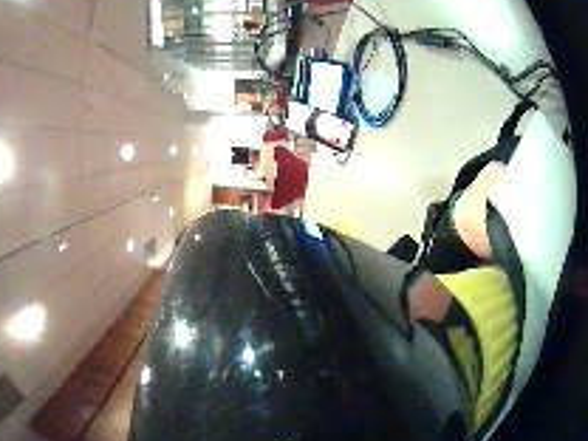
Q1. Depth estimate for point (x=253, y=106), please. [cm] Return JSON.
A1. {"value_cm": 526.4}

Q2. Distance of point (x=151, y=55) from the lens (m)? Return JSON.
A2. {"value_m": 2.504}

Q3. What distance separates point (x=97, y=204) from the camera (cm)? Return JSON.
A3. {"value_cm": 203.7}

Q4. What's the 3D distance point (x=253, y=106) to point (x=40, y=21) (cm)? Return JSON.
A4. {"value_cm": 507.2}

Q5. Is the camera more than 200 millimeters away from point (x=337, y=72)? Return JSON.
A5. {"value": true}

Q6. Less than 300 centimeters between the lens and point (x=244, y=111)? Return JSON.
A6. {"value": false}

